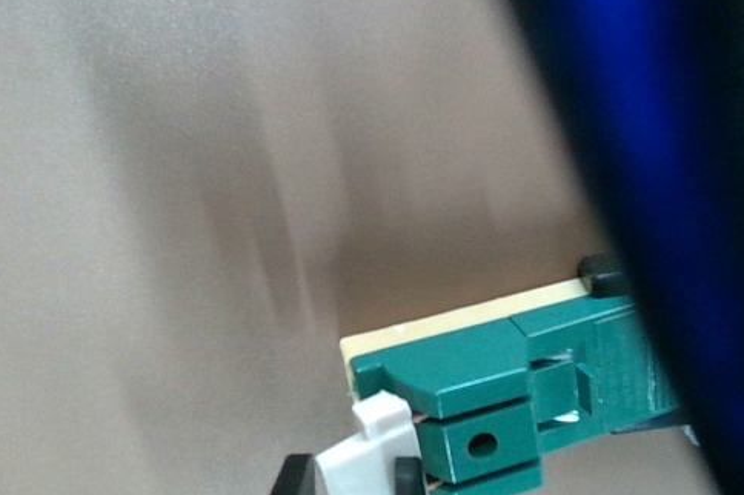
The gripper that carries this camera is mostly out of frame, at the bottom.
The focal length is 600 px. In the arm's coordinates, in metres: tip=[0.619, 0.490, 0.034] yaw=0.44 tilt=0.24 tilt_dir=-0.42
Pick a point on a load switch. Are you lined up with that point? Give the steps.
Load switch: at (512, 398)
Going straight down, the gripper lands at: (353, 494)
Gap right in the image ≈ 0.044 m
Gap up in the image ≈ 0.026 m
Image right, in the arm's axes = (cos(yaw), sin(yaw)) = (cos(0.44), sin(0.44)) = (0.905, 0.426)
Image up, in the arm's axes = (-sin(yaw), cos(yaw)) = (-0.426, 0.905)
Move = gap right × image right + gap up × image up = 0.044 × (0.905, 0.426) + 0.026 × (-0.426, 0.905) = (0.029, 0.042) m
Target = tip + move = (0.619, 0.490) + (0.029, 0.042) = (0.648, 0.532) m
Distance to move = √(0.029² + 0.042²) = 0.051 m
Lined up (within 0.02 m)? 0.051 ≥ 0.02, so no
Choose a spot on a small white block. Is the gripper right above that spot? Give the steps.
Small white block: at (360, 480)
Going straight down, the gripper lands at: (353, 494)
Gap right in the image ≈ 0.002 m
Gap up in the image ≈ 0.008 m
Image right, in the arm's axes = (cos(yaw), sin(yaw)) = (cos(0.44), sin(0.44)) = (0.905, 0.426)
Image up, in the arm's axes = (-sin(yaw), cos(yaw)) = (-0.426, 0.905)
Move = gap right × image right + gap up × image up = 0.002 × (0.905, 0.426) + 0.008 × (-0.426, 0.905) = (-0.002, 0.008) m
Target = tip + move = (0.619, 0.490) + (-0.002, 0.008) = (0.617, 0.498) m
Distance to move = √((-0.002)² + 0.008²) = 0.008 m
Lined up (within 0.02 m)? 0.008 < 0.02, so yes
